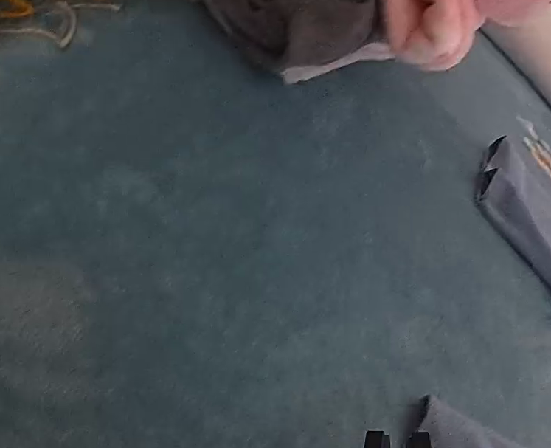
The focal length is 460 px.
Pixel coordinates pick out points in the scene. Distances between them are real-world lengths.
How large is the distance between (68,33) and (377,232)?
0.627 ft

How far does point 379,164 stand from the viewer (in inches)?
10.08

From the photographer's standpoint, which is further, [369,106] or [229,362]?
[369,106]

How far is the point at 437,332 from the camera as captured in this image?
0.654 ft

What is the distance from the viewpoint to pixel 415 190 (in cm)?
26.0

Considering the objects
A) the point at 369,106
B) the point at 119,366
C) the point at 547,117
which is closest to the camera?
the point at 119,366

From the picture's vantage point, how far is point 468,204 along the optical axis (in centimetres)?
28.4

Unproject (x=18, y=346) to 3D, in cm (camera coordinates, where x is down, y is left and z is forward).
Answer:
(3.0, 7.9, 11.8)

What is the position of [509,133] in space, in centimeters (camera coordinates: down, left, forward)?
(-10.2, -23.1, 41.6)

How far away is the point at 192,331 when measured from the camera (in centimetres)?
14.8

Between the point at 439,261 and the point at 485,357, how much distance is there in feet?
0.19

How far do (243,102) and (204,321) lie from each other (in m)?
0.12

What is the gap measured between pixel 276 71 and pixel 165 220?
0.424 feet

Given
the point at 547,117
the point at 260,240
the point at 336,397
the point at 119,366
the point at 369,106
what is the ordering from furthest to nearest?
1. the point at 547,117
2. the point at 369,106
3. the point at 260,240
4. the point at 336,397
5. the point at 119,366

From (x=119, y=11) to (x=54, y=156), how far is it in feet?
0.38

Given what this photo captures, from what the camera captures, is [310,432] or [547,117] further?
[547,117]

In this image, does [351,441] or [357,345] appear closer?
[351,441]

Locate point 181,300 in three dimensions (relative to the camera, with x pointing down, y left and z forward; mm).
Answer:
(25, 33, 152)

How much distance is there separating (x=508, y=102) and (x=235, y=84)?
0.39 meters

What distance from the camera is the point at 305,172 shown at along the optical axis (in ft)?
0.72

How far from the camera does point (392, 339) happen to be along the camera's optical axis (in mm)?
184

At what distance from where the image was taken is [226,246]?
17.4 centimetres

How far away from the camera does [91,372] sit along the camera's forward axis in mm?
124
